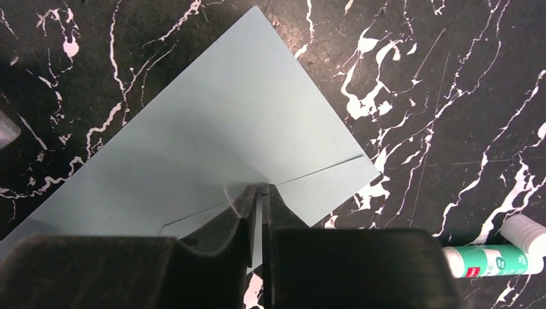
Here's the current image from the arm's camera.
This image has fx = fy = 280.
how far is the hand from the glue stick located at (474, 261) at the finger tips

14.7 centimetres.

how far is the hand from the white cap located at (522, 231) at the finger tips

17.4 centimetres.

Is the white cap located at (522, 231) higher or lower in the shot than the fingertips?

Lower.

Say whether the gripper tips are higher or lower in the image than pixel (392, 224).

Higher.

